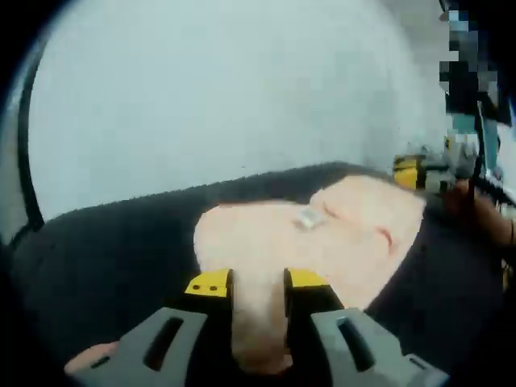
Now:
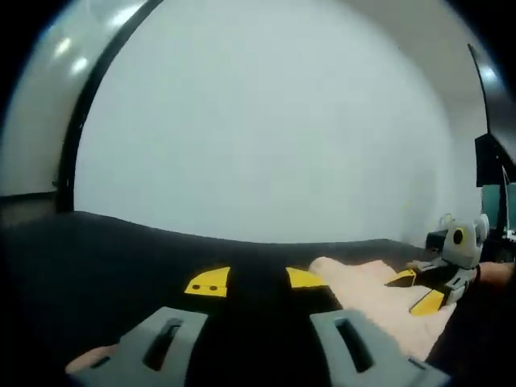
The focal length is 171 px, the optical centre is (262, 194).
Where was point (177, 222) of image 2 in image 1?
[121, 190]
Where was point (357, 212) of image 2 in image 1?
[302, 137]
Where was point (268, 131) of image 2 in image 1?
[182, 76]
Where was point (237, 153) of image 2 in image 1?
[155, 108]
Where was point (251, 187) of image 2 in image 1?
[174, 135]
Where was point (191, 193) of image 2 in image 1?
[124, 160]
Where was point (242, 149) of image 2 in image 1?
[159, 102]
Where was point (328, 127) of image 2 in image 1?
[251, 56]
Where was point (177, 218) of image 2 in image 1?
[120, 187]
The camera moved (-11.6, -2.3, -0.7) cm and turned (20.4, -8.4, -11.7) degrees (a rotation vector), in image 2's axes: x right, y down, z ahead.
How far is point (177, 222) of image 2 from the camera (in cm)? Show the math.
Same point in image 1: (121, 190)
Lens distortion: too large to triangulate
Estimated depth ≈ 41.1 cm
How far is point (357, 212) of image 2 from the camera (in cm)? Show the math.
Same point in image 1: (302, 137)
Lens distortion: too large to triangulate
Estimated depth ≈ 55.8 cm
